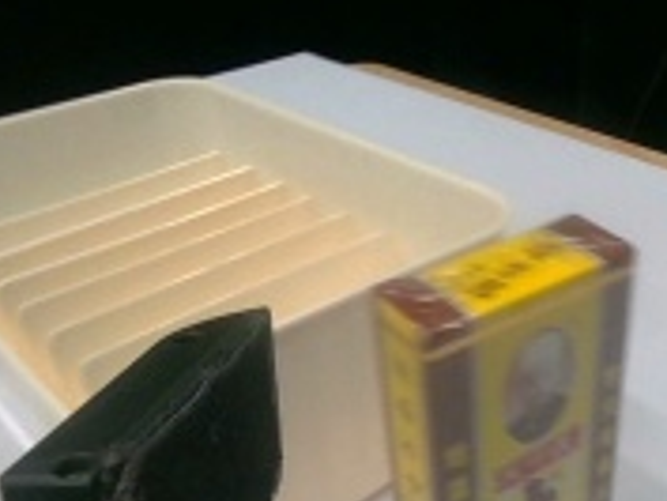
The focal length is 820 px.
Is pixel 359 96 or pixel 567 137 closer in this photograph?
pixel 567 137

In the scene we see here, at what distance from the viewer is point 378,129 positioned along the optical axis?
624mm

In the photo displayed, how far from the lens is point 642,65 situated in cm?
176.9

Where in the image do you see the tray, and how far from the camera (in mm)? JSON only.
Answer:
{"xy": [99, 227], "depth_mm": 385}

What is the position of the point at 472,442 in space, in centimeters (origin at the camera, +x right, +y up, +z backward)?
(3.2, -4.4, -18.3)

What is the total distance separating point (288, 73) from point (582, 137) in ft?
0.94

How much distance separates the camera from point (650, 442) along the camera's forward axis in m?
0.29

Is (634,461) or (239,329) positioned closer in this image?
(239,329)

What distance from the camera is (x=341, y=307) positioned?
0.23 metres

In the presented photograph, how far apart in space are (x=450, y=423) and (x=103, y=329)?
0.545ft

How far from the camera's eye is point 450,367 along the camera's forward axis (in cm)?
17.0

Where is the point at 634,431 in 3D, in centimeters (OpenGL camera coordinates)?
(11.7, -7.0, -30.0)

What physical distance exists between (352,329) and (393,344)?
0.204ft

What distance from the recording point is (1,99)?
3.342 ft

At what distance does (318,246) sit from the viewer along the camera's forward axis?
0.34 m

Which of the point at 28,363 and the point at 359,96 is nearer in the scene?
the point at 28,363

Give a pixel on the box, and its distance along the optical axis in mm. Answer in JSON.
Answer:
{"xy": [521, 435], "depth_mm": 191}

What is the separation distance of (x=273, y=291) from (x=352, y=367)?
71 millimetres

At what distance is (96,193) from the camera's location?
1.289 feet
